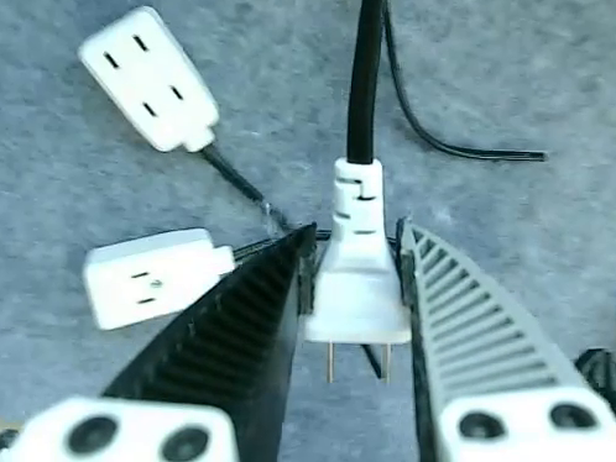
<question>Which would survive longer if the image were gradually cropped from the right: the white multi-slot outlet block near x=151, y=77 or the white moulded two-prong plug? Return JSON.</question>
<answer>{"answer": "the white multi-slot outlet block"}</answer>
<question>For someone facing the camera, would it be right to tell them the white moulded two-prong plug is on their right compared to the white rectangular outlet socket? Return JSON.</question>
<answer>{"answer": "no"}</answer>
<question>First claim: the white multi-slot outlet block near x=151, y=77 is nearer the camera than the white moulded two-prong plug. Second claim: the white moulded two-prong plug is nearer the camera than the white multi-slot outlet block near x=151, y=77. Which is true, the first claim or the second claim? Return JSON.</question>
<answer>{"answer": "the second claim"}</answer>
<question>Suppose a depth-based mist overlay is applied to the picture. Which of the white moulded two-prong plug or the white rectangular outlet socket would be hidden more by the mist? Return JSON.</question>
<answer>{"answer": "the white rectangular outlet socket"}</answer>
